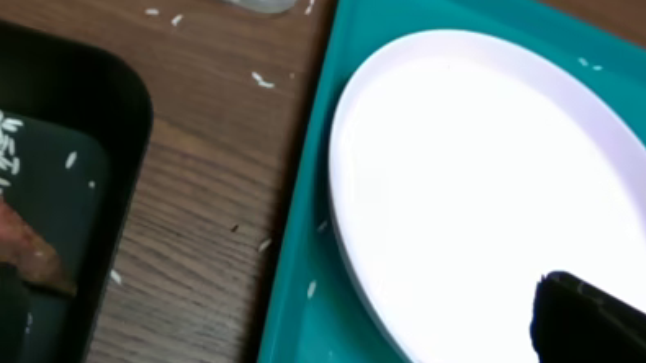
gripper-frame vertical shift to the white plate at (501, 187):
7.1 cm down
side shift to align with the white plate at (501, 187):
10.3 cm to the right
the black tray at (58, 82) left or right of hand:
Left
